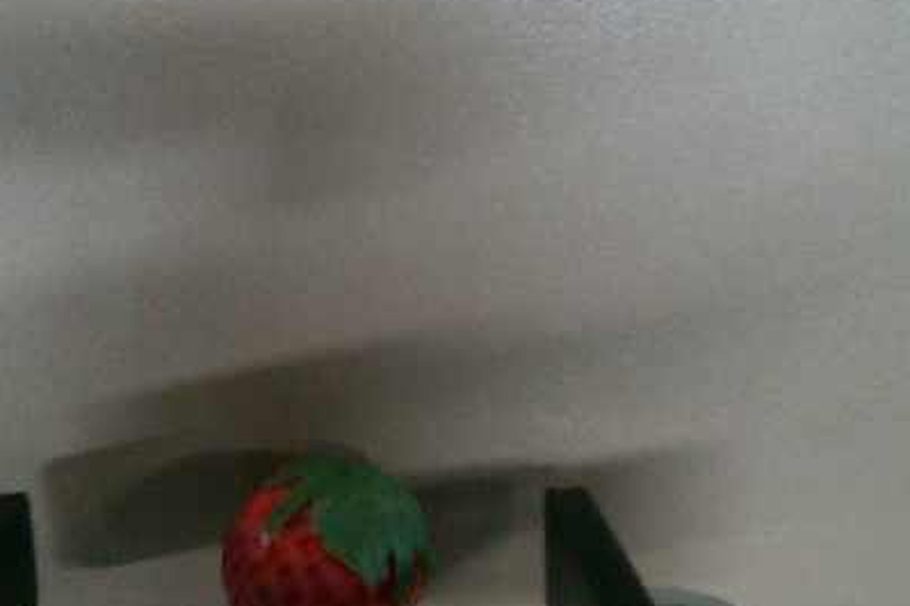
Measured from the fingertips, the strawberry at 327,547 is 39 millimetres away.
